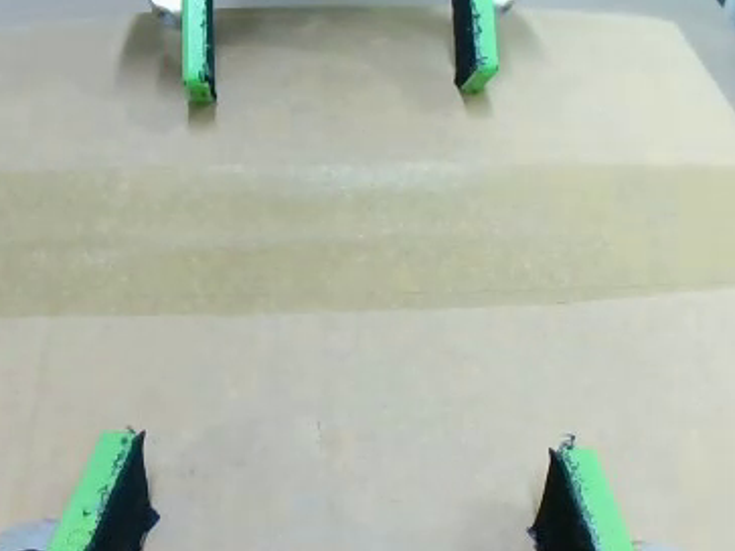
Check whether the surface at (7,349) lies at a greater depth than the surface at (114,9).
no

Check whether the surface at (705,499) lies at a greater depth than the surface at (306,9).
no

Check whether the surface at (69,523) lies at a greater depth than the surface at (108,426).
no

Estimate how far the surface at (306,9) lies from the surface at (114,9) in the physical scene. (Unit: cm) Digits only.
25.8

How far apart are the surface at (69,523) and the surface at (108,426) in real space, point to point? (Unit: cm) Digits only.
5.8

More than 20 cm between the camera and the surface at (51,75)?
yes

